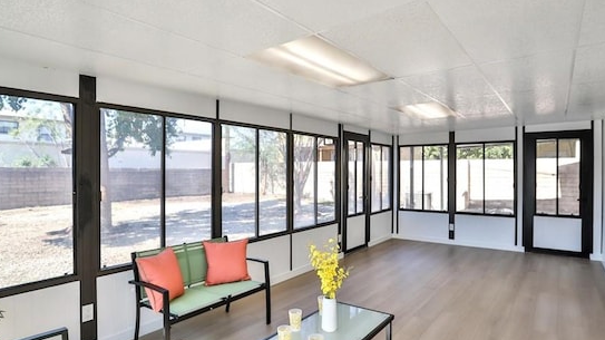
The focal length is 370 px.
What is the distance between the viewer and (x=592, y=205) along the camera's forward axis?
6189 millimetres

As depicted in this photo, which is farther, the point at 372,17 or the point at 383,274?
the point at 383,274

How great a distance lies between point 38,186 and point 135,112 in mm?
1011

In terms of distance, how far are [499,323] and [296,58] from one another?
318cm

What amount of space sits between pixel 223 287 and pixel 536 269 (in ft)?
16.0

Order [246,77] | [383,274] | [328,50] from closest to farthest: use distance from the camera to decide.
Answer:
1. [328,50]
2. [246,77]
3. [383,274]

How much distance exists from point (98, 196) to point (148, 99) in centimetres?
101

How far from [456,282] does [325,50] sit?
12.5ft

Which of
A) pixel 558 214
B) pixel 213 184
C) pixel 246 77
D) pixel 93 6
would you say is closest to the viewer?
pixel 93 6

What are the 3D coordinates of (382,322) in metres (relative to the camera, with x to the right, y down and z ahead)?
(0.59, 1.12, 2.68)

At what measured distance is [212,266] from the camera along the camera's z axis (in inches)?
143

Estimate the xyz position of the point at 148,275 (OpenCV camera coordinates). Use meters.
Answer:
(-1.28, 0.88, 3.06)

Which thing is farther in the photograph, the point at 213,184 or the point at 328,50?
the point at 213,184

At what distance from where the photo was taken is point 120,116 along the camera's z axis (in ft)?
11.1

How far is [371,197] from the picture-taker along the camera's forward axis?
7.46 meters

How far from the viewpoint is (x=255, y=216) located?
4.77 metres

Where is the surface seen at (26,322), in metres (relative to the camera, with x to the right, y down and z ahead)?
(-2.04, 1.13, 2.72)

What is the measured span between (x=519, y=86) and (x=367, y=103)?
5.36 feet

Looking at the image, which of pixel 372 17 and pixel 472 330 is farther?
pixel 472 330

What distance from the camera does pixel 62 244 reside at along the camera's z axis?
9.83 ft

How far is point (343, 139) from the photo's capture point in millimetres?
6500

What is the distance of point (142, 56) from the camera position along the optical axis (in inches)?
105

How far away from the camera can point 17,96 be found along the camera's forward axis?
2777 millimetres
